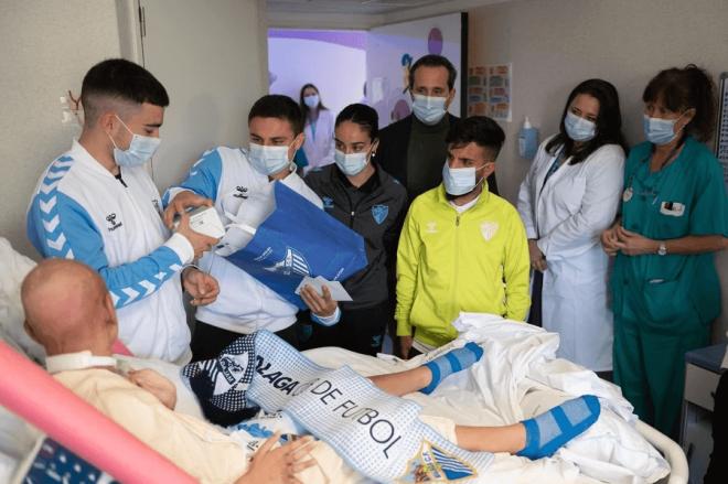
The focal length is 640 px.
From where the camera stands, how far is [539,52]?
149 inches

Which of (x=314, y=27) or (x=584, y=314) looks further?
(x=314, y=27)

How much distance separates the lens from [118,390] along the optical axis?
132 cm

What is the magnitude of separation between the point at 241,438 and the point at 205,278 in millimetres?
712

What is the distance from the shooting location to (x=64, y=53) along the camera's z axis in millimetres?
2295

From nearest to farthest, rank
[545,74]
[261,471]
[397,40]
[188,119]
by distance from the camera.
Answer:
[261,471]
[188,119]
[545,74]
[397,40]

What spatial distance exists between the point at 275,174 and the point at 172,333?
0.72 metres

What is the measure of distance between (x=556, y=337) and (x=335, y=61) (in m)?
4.52

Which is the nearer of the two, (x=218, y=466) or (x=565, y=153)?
(x=218, y=466)

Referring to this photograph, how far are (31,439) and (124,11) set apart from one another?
1875 mm

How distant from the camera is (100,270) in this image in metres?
1.74

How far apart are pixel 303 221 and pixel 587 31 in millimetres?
2219

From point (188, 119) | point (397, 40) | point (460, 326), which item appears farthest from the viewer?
point (397, 40)

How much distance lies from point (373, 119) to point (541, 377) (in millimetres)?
1221

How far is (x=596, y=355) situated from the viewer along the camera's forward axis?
10.4 feet

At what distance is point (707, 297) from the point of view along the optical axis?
280cm

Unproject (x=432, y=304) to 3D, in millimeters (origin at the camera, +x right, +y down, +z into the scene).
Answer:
(268, 245, 2488)

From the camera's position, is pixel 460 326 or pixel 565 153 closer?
pixel 460 326

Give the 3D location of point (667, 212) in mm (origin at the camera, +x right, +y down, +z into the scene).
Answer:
(1292, -127, 2721)

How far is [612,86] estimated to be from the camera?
2.99 m

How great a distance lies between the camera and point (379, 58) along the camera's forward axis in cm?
552

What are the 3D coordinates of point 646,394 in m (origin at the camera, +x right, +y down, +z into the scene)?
(1.33, 0.72, 3.01)

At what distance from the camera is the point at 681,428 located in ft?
8.72
